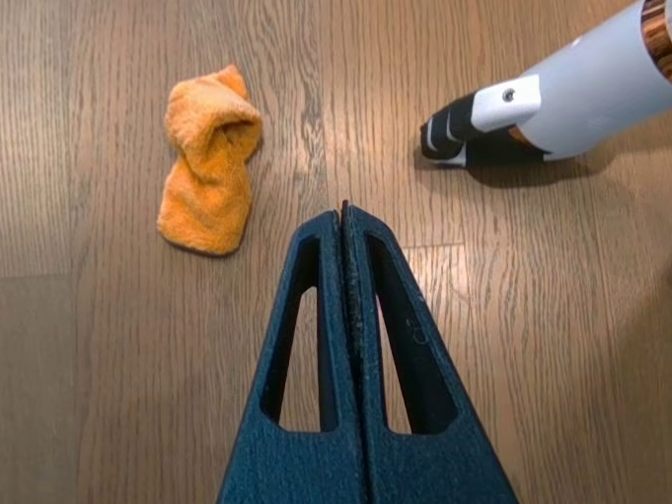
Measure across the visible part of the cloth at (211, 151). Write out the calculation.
True span ~ 17.6 cm
Edge pixels: (204, 254), (217, 72)
Span in pixels = sqrt((217 - 204)**2 + (254 - 72)**2) = 182 px
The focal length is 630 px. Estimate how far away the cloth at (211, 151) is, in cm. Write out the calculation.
Distance = focal length * true span / span in pixels = 630 * 17.6 / 182 = 60.9 cm
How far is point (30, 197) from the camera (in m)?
0.627
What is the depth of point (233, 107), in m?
0.567
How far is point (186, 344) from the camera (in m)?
0.600
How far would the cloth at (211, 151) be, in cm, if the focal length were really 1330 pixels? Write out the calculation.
Distance = focal length * true span / span in pixels = 1330 * 17.6 / 182 = 128.6 cm
